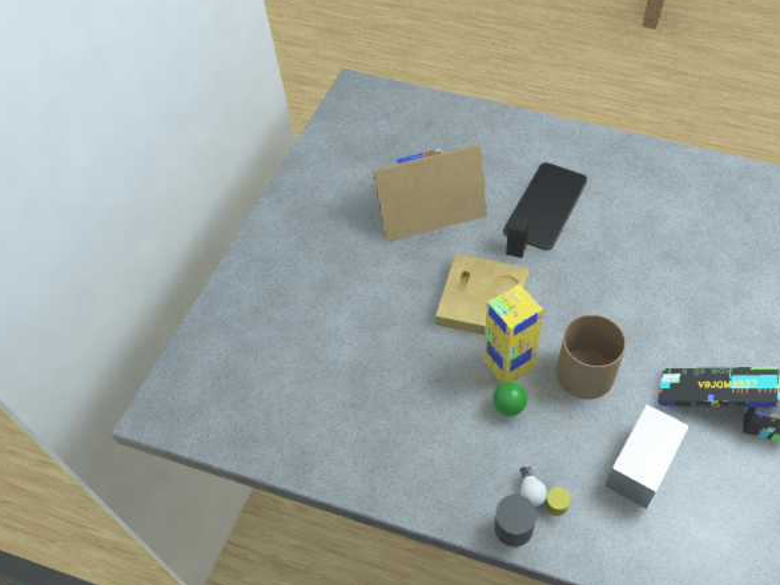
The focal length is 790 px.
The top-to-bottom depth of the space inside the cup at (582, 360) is 7.9 centimetres.
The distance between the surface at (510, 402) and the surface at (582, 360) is 13.2 centimetres.
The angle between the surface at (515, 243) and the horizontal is 89 degrees.
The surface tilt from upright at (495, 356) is 0 degrees.
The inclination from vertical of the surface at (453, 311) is 88 degrees.
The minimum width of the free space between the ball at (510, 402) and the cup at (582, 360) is 5.3 centimetres.
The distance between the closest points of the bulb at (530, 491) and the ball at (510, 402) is 6.8 centimetres.
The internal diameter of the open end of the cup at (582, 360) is 7.2 centimetres.
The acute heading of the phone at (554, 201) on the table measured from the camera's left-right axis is 62 degrees.
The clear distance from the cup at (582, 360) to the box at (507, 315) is 2.9 centimetres.
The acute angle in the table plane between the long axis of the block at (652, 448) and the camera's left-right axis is 56 degrees.
